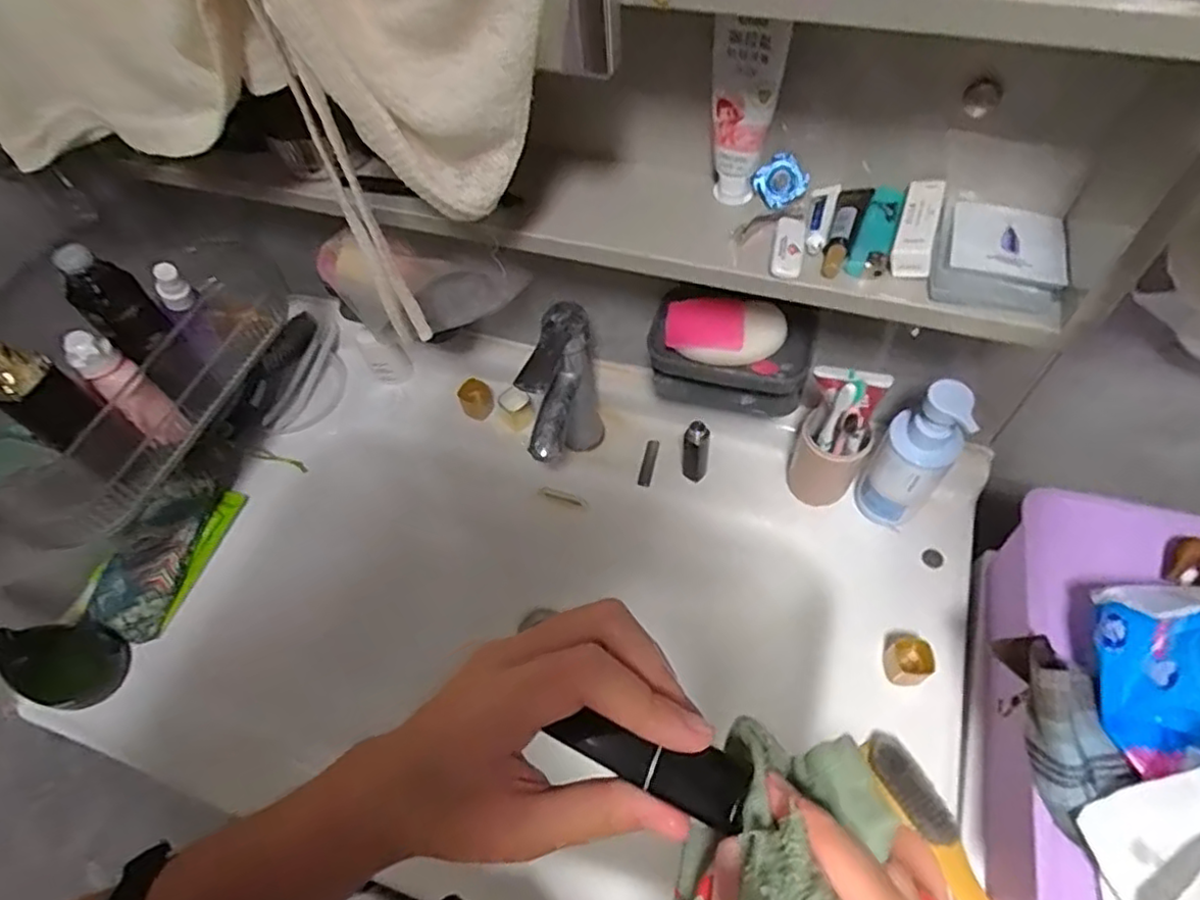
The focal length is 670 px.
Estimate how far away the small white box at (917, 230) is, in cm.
41.1
